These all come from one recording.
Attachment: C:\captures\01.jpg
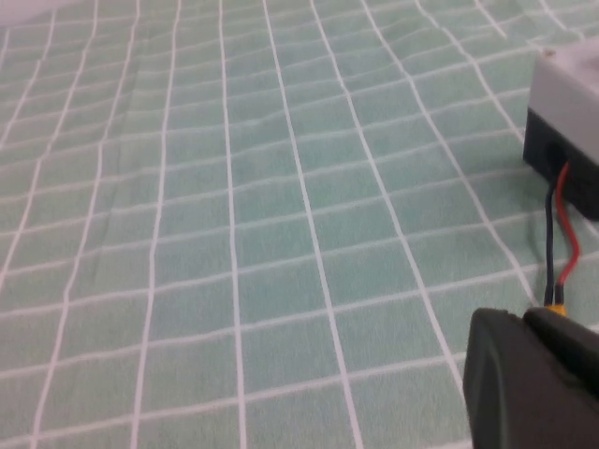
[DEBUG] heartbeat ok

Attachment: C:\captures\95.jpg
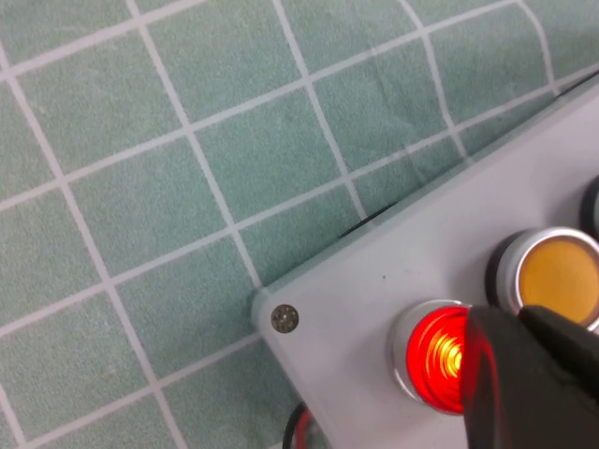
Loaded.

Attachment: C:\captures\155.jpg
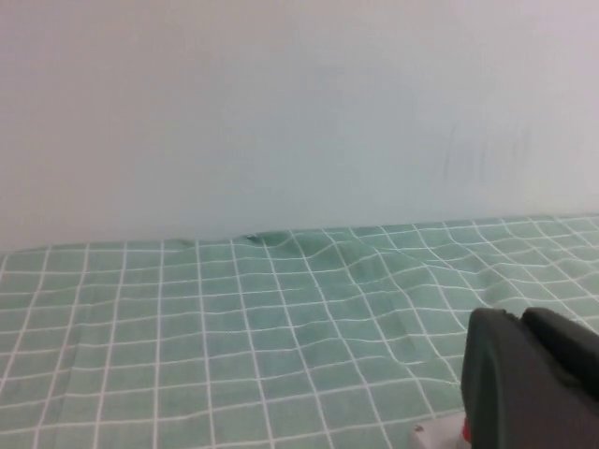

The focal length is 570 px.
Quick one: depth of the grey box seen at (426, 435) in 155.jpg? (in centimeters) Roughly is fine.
Roughly 39 centimeters from the viewpoint.
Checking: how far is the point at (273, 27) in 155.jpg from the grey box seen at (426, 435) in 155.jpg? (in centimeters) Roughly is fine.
Roughly 51 centimeters.
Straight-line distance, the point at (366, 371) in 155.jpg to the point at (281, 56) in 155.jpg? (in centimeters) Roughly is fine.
They're about 40 centimeters apart.
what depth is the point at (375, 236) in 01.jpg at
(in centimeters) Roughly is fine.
It's 32 centimeters away.
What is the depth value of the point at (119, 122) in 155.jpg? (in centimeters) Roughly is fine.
72 centimeters.
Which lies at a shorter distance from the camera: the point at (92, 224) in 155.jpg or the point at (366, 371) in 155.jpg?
The point at (366, 371) in 155.jpg sits closer.
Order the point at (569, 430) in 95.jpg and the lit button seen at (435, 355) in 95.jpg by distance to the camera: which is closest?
The point at (569, 430) in 95.jpg is closest.
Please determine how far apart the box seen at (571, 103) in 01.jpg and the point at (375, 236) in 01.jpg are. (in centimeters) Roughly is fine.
The distance is about 12 centimeters.
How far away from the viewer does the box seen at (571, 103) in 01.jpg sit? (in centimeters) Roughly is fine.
29 centimeters, roughly.
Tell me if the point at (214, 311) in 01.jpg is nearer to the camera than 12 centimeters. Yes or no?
no
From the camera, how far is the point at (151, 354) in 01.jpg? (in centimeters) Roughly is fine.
About 29 centimeters.
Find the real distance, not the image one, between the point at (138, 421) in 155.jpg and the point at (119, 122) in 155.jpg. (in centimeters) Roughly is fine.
They're about 39 centimeters apart.
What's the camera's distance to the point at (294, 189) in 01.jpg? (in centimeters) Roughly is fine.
Depth: 37 centimeters.
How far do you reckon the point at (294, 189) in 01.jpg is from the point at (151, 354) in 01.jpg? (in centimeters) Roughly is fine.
Straight line: 14 centimeters.
